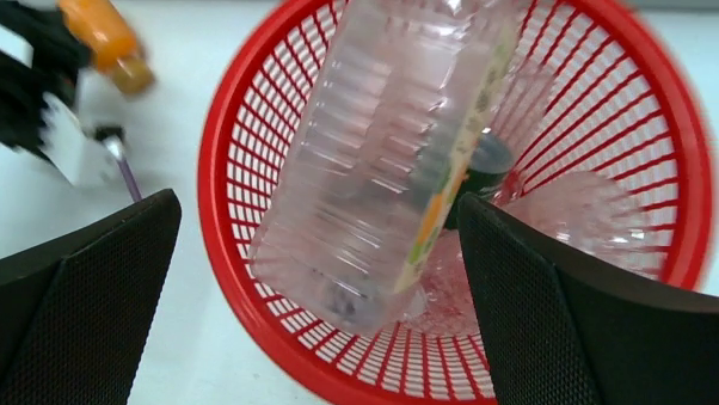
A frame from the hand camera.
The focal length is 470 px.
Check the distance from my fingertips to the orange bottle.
about 17.6 inches
